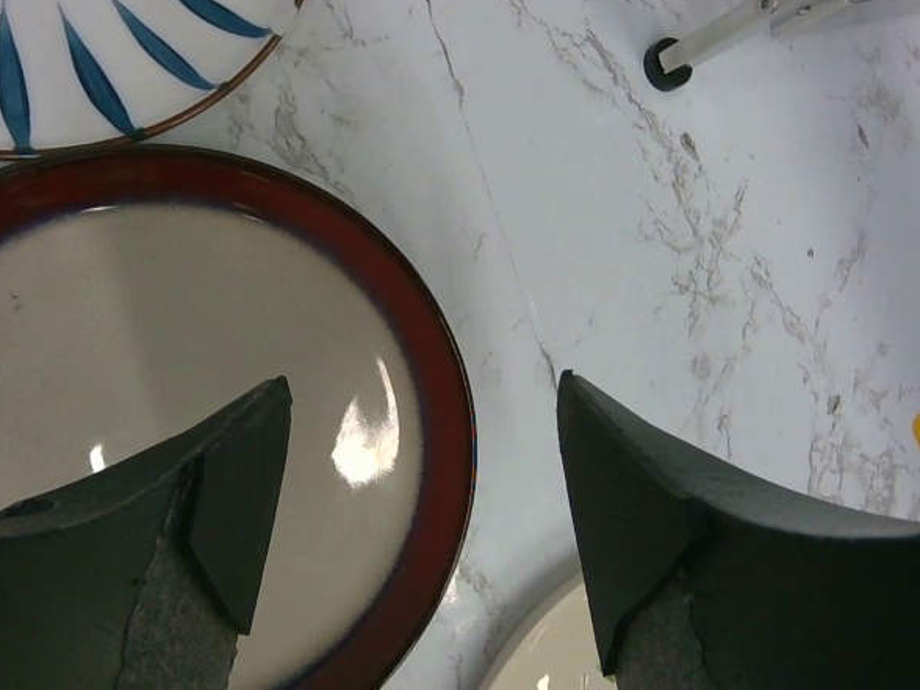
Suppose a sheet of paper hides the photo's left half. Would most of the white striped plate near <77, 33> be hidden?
Yes
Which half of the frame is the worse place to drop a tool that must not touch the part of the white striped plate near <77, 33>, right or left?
Left
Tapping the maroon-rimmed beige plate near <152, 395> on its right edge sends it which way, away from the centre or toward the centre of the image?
Away from the centre
